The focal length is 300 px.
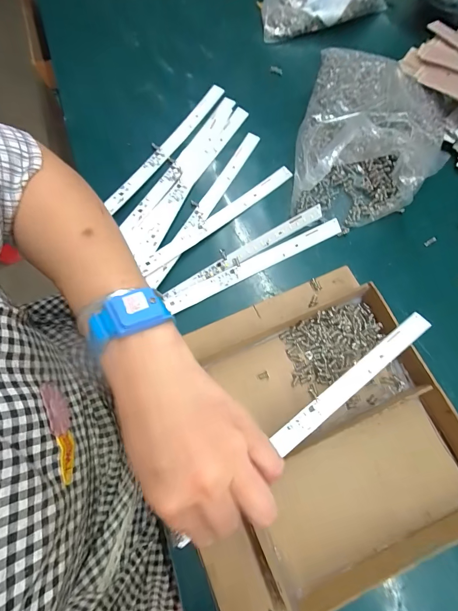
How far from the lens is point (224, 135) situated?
41.5cm

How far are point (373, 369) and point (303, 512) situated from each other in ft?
0.48

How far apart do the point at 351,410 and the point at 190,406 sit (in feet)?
0.60

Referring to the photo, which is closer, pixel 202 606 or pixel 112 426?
pixel 202 606

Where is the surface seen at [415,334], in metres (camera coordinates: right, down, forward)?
(0.179, 0.028, 0.289)

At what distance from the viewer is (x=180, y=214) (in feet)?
1.22

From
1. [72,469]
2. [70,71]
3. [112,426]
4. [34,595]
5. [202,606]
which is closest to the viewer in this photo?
[34,595]

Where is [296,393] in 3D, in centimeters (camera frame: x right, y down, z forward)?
(6.9, 8.9, 30.9)

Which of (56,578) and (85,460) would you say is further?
(85,460)

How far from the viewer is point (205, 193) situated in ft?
1.26

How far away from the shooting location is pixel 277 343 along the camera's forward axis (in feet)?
1.06

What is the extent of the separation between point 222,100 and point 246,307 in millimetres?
315

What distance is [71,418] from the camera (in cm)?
25.0

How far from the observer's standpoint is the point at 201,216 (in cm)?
37.0

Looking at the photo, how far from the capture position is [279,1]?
1.582 ft

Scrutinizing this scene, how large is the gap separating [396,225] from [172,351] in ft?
1.04

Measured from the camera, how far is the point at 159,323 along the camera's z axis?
0.21 metres

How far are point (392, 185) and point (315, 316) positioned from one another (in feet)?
0.67

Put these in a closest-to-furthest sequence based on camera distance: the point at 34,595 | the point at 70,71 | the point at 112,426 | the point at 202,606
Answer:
the point at 34,595
the point at 202,606
the point at 112,426
the point at 70,71

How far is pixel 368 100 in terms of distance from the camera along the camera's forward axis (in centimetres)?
37.3

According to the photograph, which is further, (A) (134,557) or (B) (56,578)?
(A) (134,557)

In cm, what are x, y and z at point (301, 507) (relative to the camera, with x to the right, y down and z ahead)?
(6.7, 18.5, 27.9)

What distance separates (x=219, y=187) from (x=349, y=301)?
214 mm
